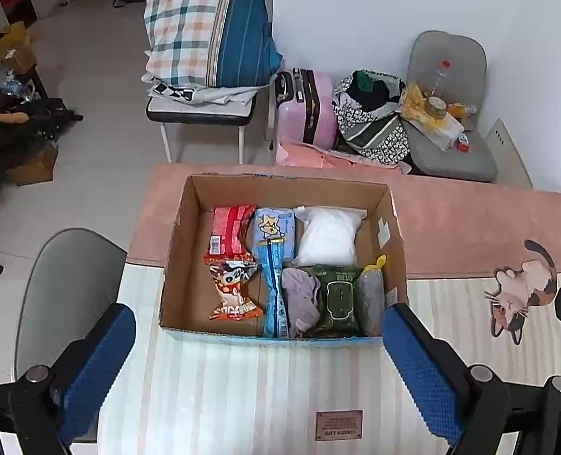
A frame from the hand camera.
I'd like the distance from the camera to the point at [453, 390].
Estimated at 69 mm.
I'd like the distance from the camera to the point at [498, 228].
Estimated at 624 mm.
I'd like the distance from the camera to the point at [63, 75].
Estimated at 1941 mm.
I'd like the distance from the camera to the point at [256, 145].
Estimated at 1612 mm.
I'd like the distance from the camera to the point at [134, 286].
Estimated at 514 mm.
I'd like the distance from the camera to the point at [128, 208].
Estimated at 1404 mm.
